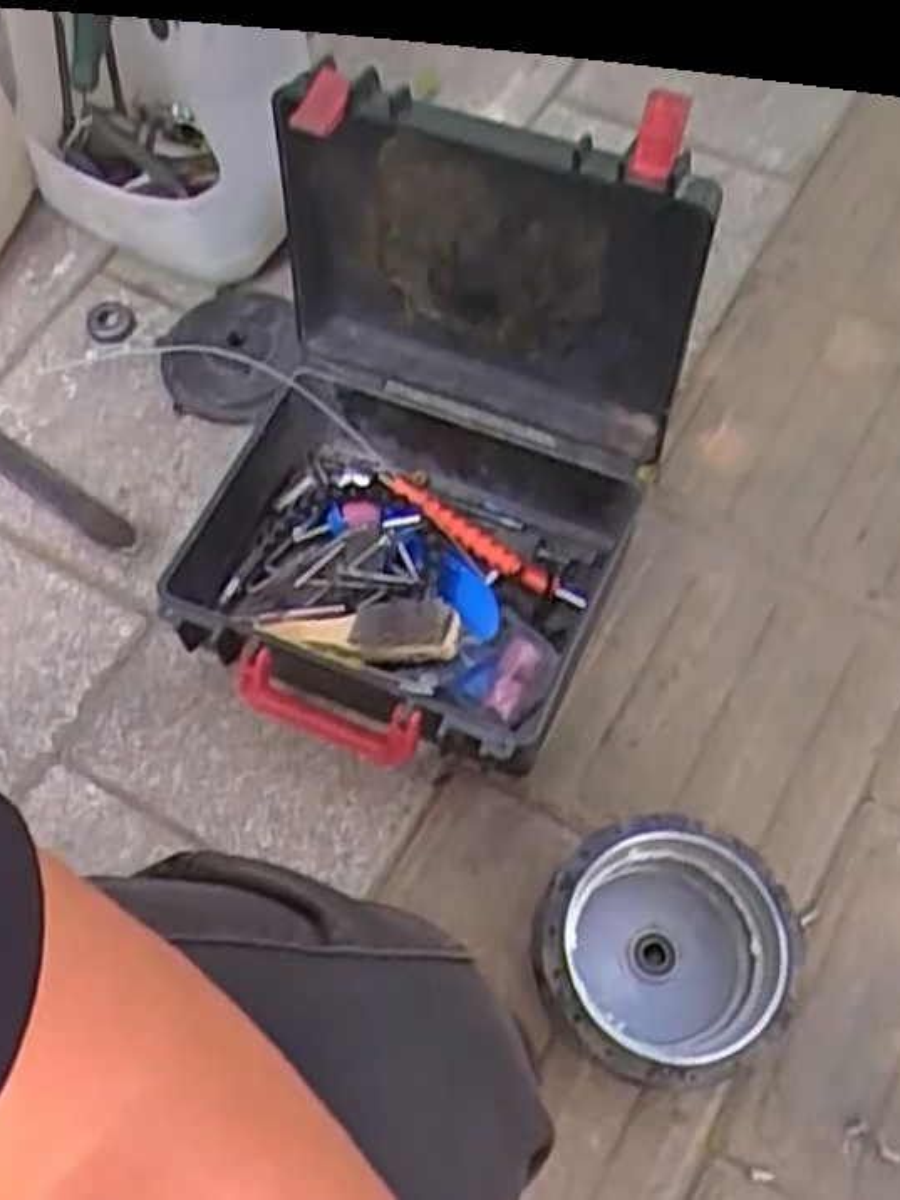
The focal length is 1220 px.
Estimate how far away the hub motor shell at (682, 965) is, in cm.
73.5
